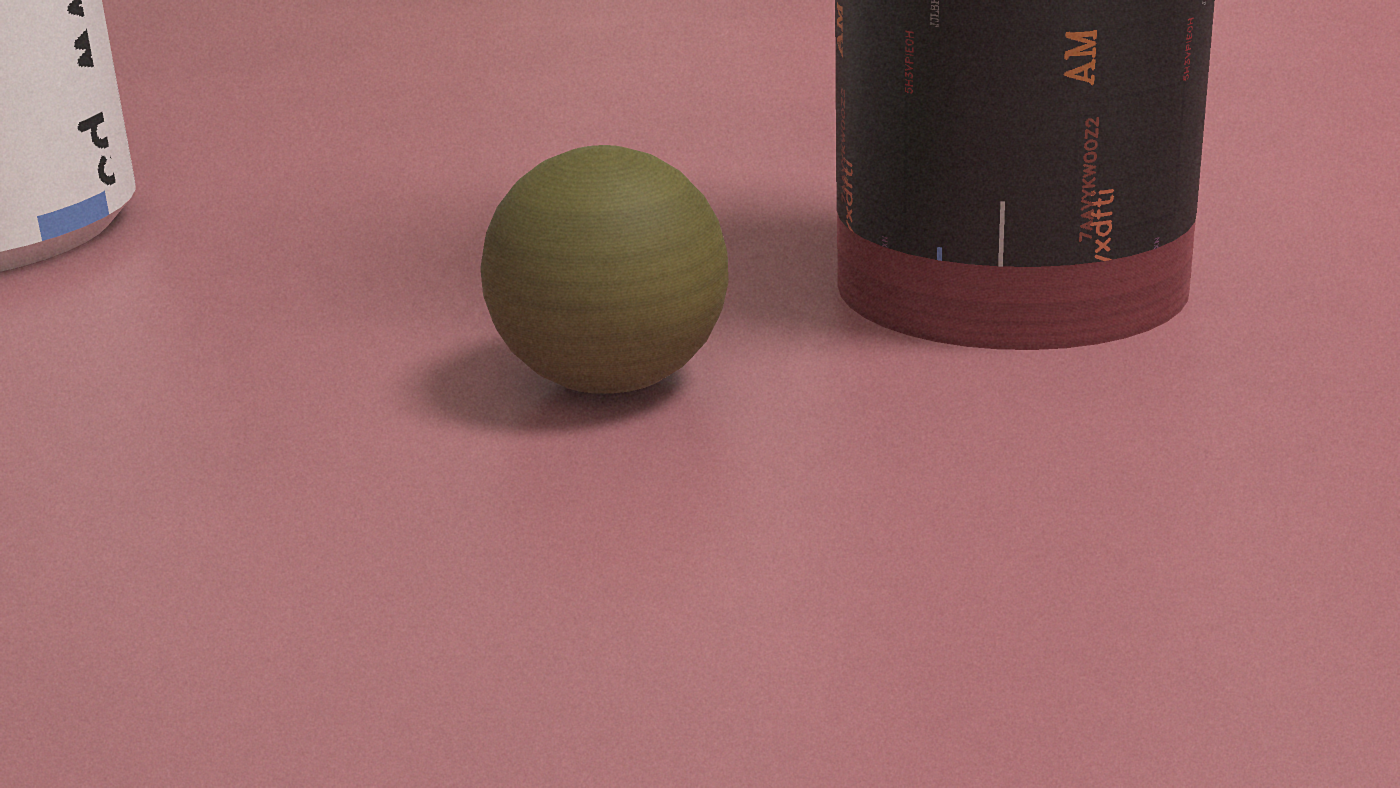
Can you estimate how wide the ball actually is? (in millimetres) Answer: 38
